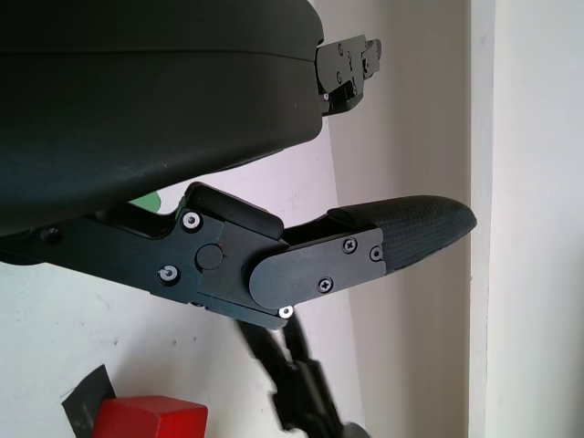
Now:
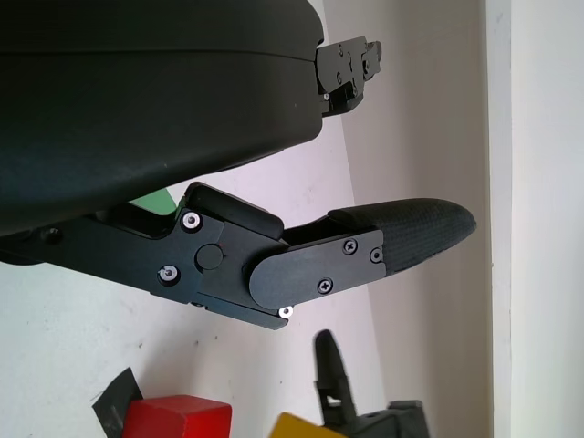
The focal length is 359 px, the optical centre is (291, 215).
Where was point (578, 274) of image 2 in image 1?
[551, 288]
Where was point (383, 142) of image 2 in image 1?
[369, 153]
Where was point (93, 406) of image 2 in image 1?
[63, 403]
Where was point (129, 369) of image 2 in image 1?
[102, 366]
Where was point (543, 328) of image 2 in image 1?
[517, 341]
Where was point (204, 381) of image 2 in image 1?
[180, 382]
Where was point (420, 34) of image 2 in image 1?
[408, 49]
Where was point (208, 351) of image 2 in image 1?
[186, 352]
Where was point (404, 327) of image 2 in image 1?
[384, 336]
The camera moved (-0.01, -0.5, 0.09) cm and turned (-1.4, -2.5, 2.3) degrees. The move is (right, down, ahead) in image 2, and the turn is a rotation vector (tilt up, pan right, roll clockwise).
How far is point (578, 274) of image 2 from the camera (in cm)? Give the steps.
In image 1: (551, 288)
Lens distortion: small
Without the rotation = (551, 288) rotated by (1.4, 2.5, -2.3) degrees = (577, 270)
Disparity in y = 270 - 274 = -4 px, too small to triangulate
Depth ≈ 56.4 cm
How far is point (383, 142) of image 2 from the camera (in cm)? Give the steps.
In image 1: (369, 153)
Lens distortion: small
Without the rotation = (369, 153) rotated by (1.4, 2.5, -2.3) degrees = (383, 140)
Disparity in y = 140 - 142 = -2 px, too small to triangulate
Depth ≈ 59.1 cm
